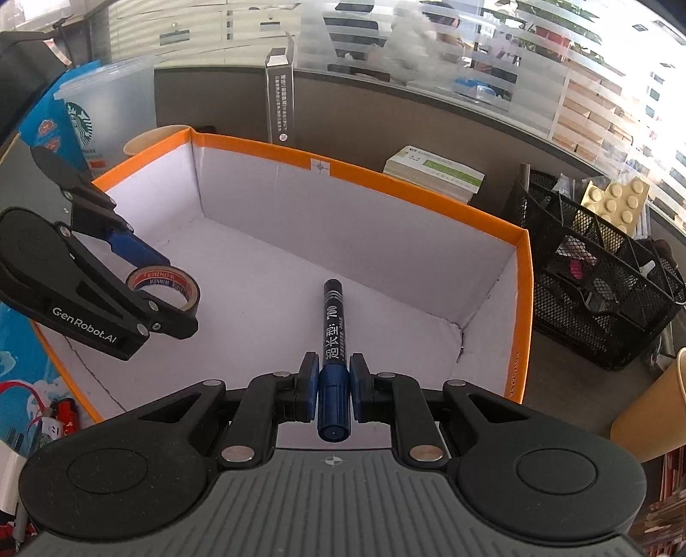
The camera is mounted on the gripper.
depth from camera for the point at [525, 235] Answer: About 16.1 cm
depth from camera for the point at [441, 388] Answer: About 20.5 cm
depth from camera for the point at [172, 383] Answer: About 19.6 cm
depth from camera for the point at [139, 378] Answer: About 19.4 cm
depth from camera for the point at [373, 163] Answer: About 36.0 cm
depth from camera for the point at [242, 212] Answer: About 27.9 cm
